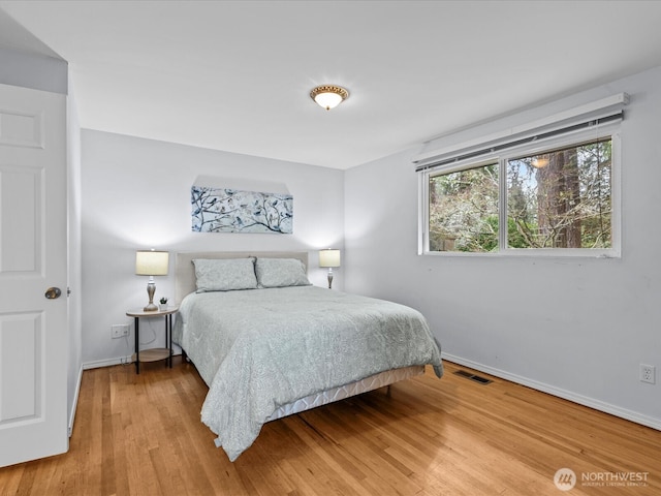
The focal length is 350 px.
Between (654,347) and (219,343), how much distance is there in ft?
9.38

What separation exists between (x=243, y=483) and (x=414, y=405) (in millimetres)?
1375

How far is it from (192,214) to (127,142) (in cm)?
97

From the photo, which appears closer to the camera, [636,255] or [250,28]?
[250,28]

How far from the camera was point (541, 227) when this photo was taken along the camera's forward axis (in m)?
2.96

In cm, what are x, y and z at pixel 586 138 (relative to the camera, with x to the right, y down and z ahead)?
(193, -82, 264)

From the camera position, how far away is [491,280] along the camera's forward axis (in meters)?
3.25

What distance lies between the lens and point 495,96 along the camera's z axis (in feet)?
8.91

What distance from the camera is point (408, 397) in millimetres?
2762

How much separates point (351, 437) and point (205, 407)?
2.98 feet

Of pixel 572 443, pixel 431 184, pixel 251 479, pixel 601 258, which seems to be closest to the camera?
pixel 251 479

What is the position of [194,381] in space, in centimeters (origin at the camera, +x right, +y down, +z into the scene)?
(-120, 118, 309)

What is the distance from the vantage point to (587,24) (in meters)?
1.85

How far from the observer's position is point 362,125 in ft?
11.0

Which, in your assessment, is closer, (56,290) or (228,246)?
(56,290)

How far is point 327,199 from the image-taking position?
5047 millimetres

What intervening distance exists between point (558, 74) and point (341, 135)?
1.93m

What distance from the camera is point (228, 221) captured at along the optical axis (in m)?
4.21

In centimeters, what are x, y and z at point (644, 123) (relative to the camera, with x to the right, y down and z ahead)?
(210, -83, 234)

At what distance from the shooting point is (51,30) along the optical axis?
1.91 metres

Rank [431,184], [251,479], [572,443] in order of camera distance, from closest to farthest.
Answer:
1. [251,479]
2. [572,443]
3. [431,184]

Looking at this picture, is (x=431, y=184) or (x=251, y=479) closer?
(x=251, y=479)

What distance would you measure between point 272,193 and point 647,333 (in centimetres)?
382
